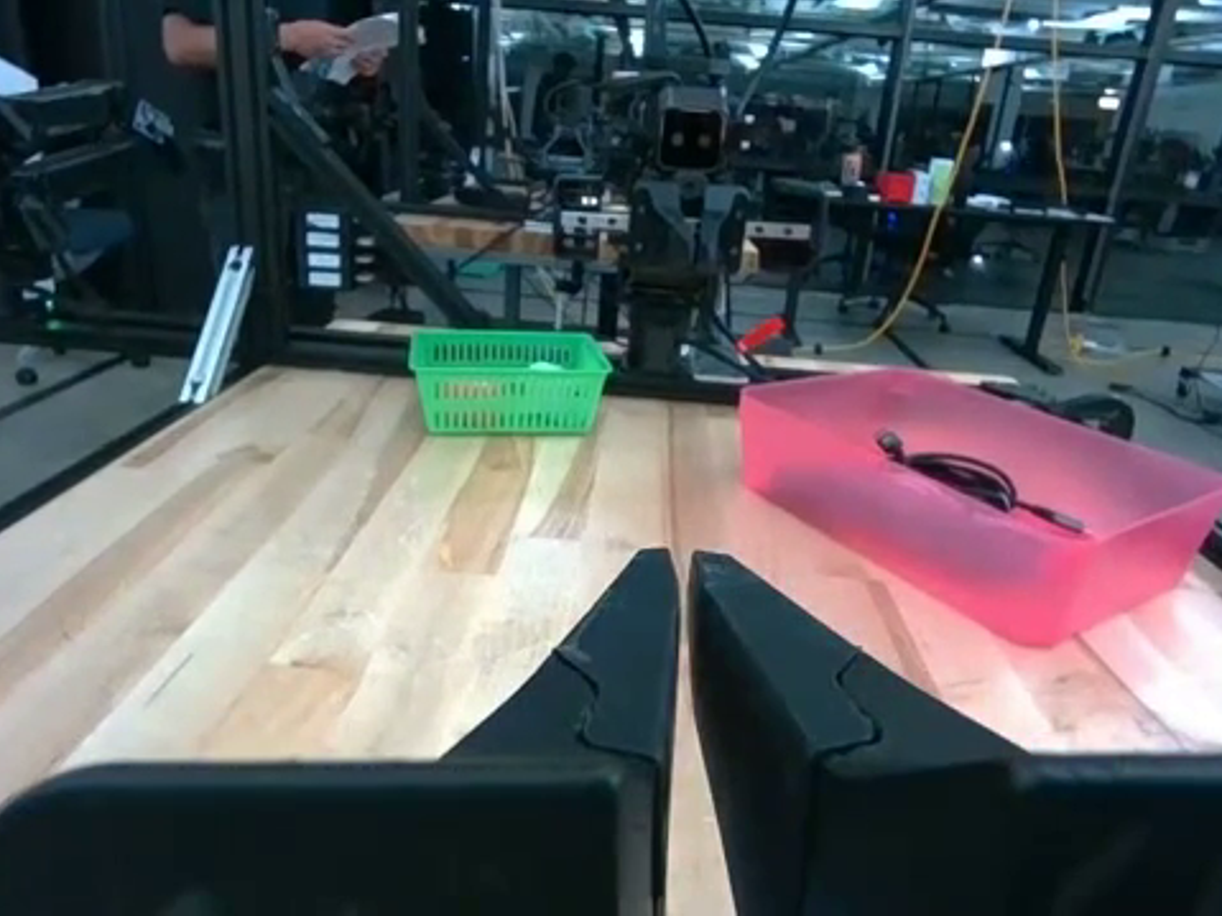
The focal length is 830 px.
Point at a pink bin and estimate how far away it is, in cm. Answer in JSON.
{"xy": [1039, 580], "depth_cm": 40.5}
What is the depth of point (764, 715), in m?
0.07
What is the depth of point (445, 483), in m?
0.55
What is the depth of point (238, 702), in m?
0.34
